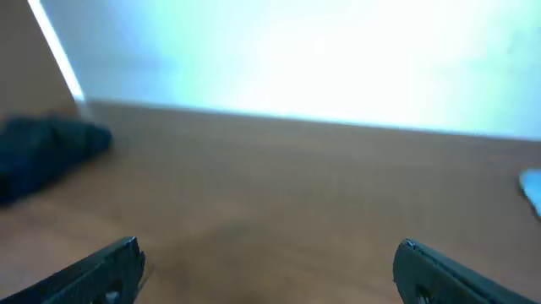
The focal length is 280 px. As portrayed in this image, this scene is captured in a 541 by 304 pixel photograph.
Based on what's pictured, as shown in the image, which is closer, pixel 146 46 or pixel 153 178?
pixel 153 178

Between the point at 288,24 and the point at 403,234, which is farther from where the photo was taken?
the point at 288,24

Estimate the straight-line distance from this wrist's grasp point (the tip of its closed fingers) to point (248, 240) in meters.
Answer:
0.27

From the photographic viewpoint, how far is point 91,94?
0.95 m

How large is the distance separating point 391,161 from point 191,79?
553 millimetres

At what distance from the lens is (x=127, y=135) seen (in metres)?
0.65

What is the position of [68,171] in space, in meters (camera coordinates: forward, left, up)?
(0.531, 0.391, -0.041)

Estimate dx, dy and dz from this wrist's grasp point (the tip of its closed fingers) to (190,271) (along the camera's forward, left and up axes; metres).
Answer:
(0.223, 0.090, -0.106)

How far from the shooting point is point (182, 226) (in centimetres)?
38.0

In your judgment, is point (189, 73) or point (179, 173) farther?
point (189, 73)

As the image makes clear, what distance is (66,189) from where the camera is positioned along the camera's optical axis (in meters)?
0.48

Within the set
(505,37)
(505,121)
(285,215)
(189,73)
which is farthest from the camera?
(189,73)

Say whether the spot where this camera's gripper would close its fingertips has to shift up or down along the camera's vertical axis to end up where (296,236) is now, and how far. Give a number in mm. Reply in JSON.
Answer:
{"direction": "down", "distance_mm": 74}

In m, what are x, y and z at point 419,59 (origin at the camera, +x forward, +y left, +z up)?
(0.518, -0.289, 0.175)

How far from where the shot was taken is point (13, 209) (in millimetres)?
445

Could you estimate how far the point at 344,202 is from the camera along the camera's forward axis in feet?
1.29

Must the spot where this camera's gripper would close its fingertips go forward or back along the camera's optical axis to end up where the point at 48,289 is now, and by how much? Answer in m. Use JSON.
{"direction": "back", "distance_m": 0.036}

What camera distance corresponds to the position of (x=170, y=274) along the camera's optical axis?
1.041 ft

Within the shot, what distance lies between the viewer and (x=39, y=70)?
86.0 centimetres

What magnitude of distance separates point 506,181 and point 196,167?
1.632ft

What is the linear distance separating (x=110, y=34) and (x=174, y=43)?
225 mm

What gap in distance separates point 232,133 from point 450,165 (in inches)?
16.37

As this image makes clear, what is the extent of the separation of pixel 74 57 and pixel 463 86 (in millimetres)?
1080

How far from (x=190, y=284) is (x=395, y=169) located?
351 mm

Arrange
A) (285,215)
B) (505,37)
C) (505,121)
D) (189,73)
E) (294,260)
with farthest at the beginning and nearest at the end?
(189,73)
(505,121)
(505,37)
(285,215)
(294,260)

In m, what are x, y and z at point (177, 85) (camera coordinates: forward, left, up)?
(0.783, 0.258, 0.187)

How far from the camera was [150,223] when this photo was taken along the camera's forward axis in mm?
392
